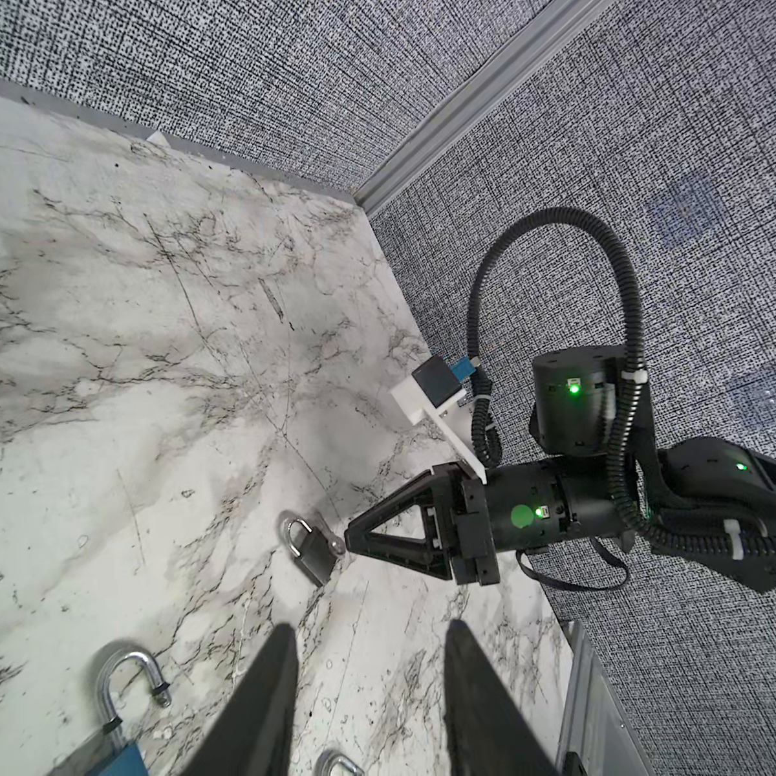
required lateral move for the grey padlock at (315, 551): left
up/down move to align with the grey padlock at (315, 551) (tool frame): down by 15.8 cm
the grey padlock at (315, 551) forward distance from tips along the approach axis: 18.5 cm
